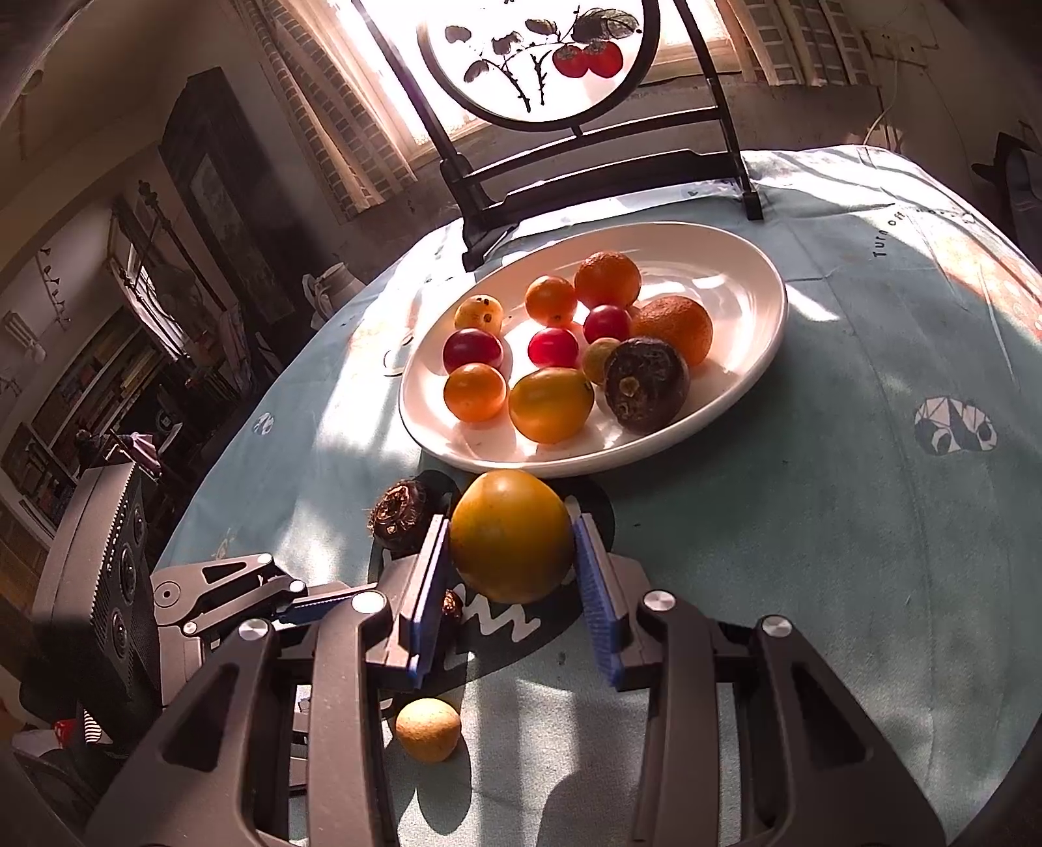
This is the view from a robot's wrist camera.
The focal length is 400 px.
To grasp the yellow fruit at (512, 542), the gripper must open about 0.04 m.
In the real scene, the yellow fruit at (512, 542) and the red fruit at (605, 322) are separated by 0.16 m, point to point.
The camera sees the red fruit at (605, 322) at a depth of 0.22 m.
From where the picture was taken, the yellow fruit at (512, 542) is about 0.11 m away.
